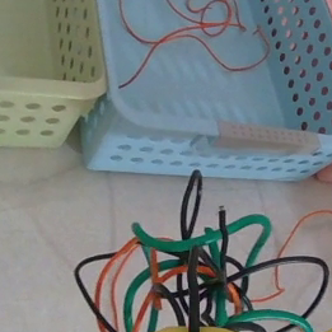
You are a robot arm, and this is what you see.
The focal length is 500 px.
Judging by eye, point column 100, row 274 is 31 cm from the camera.
Judging by eye, the blue basket @ column 173, row 155 is 33 cm from the camera.
Judging by eye, point column 90, row 27 is 30 cm from the camera.
Judging by eye, the green basket @ column 33, row 102 is 28 cm from the camera.
Judging by eye, point column 17, row 192 is 31 cm from the camera.
Judging by eye, point column 44, row 112 is 29 cm from the camera.
The depth of point column 121, row 196 is 34 cm.
